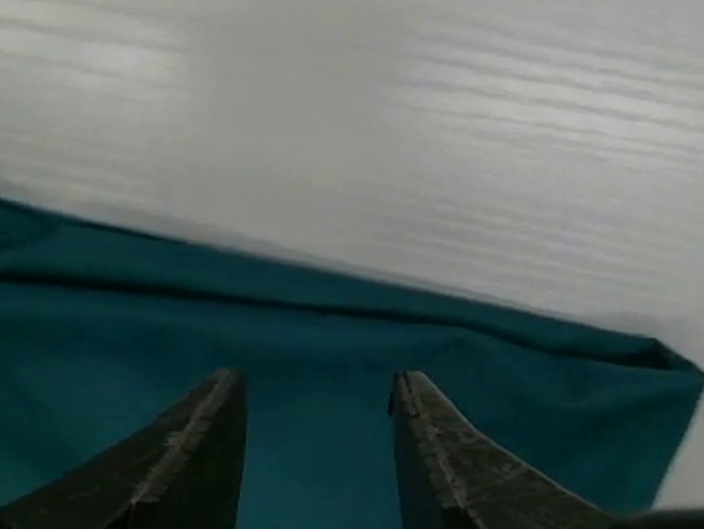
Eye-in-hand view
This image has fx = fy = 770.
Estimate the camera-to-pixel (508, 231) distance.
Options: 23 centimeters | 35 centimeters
23 centimeters
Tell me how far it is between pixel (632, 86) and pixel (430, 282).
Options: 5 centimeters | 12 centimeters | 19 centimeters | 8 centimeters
8 centimeters
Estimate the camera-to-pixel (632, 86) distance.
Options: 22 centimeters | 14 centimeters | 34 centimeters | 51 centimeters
22 centimeters
